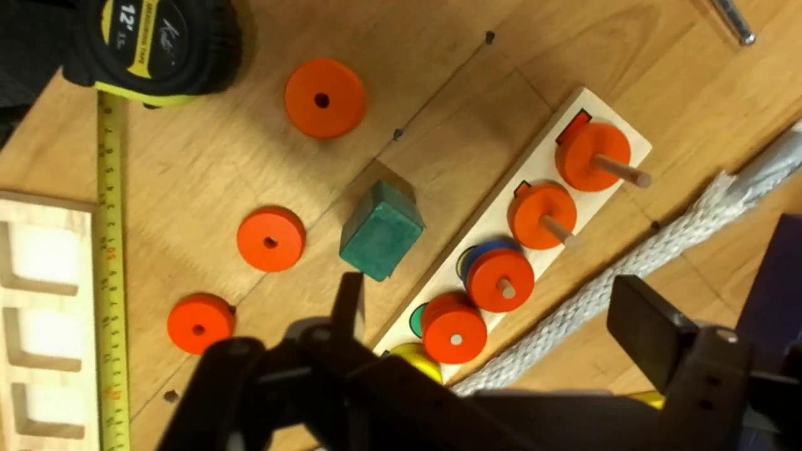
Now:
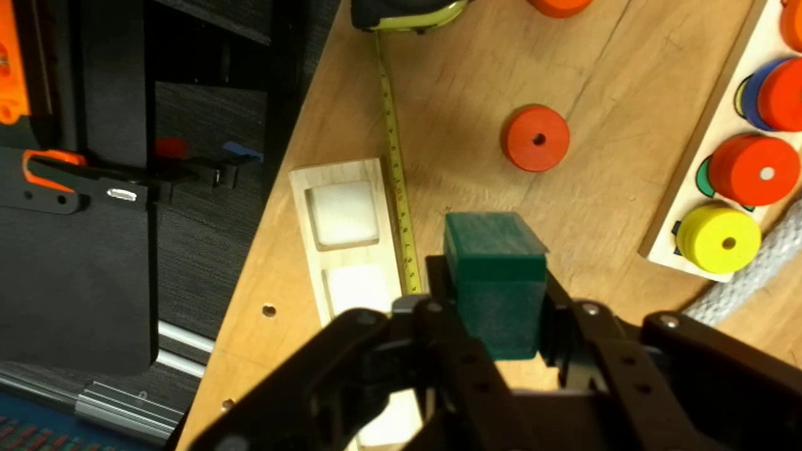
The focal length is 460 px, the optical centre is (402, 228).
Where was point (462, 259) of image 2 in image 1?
moved
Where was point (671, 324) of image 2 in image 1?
on the gripper
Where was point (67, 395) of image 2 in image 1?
out of view
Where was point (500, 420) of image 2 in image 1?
on the gripper
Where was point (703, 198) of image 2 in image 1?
[412, 337]
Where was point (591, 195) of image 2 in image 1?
[320, 303]
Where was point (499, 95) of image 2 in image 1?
[245, 186]
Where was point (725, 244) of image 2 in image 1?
hidden
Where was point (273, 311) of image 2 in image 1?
out of view
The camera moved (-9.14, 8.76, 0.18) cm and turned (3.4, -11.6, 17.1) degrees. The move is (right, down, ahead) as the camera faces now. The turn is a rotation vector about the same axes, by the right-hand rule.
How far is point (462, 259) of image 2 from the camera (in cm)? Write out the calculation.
Match in image 1: it moved, so can't triangulate
Estimated depth ~ 14.1 cm
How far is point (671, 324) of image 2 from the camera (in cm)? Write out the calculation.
Match in image 1: it moves with the camera, so can't triangulate
Estimated depth ~ 11.8 cm
